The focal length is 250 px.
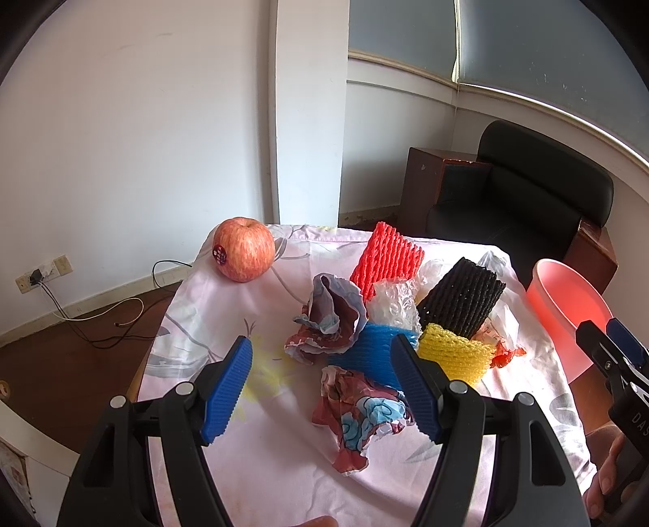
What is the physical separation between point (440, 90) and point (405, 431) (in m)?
1.70

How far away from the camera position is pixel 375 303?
0.633 ft

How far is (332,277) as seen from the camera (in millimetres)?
202

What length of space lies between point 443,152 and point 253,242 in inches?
40.27

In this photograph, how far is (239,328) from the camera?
0.25 meters

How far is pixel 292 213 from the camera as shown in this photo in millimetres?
991

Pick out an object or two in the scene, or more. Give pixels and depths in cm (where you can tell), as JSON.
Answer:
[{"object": "cloth-covered table", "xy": [260, 458], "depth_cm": 15.2}, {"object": "red apple", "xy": [243, 249], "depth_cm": 28.0}, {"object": "wall socket", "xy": [41, 278]}, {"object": "pink bin", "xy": [568, 308]}]

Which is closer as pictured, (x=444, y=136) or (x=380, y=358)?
(x=380, y=358)

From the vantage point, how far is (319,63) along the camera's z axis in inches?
25.28

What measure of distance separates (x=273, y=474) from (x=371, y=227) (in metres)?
1.39

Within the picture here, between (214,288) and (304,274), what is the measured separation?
119 millimetres

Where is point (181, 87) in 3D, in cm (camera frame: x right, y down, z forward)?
(-49.2, -65.4, 57.9)

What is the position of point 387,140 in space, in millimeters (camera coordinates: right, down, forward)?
(361, -756, 1222)

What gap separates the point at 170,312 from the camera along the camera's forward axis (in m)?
0.25

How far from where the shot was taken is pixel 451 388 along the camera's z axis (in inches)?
2.75

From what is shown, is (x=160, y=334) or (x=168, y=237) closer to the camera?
(x=160, y=334)

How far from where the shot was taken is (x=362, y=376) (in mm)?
179

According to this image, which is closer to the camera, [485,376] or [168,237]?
[485,376]
